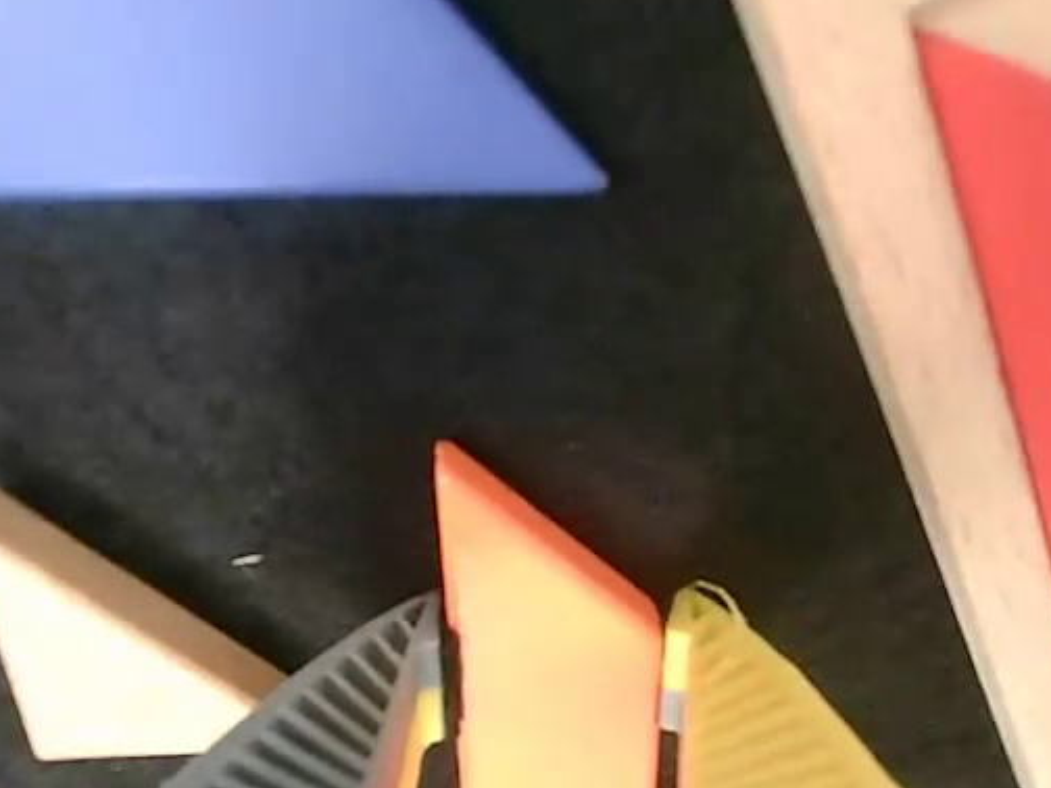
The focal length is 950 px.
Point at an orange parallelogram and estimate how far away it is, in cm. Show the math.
Location: (549, 728)
Edges: (458, 679), (661, 662)
Apparent size = sqrt((661 - 458)^2 + (679 - 662)^2) = 204 px
Physical size ≈ 2.4 cm
Depth = focal length * physical size / apparent size = 950 * 2.4 / 204 = 11.2 cm
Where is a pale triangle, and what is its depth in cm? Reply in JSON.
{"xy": [74, 655], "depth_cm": 10.5}
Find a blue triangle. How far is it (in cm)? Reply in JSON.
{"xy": [230, 94], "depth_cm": 7.7}
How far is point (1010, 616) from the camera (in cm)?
11.1
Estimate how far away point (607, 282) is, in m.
0.094
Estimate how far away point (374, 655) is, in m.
0.107
